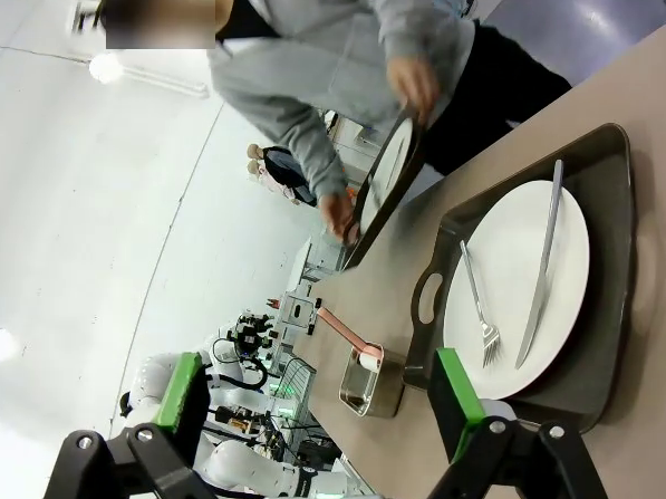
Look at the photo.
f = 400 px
What's the camera depth reading for the spot at pixel (614, 361)? Report lengths in inches. No need to be exact.
Answer: 10
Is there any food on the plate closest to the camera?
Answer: No, there's no food on it.
Work out how far the resting tray at pixel (611, 199) is from the spot at pixel (270, 414). Report lengths in inches. No need to be exact.
Answer: 85
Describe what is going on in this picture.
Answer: In a sideways view past a gripper's green-padded fingers, a person in a grey top holds a dark tray with a plate beside a table where another tray holds a white plate, fork and knife, with robot arms in the background.
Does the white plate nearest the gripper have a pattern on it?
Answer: No pattern is visible; the plate looks plain white.
What's the depth of the resting tray at pixel (611, 199) in this frame? Report lengths in inches. No need to be exact.
Answer: 13
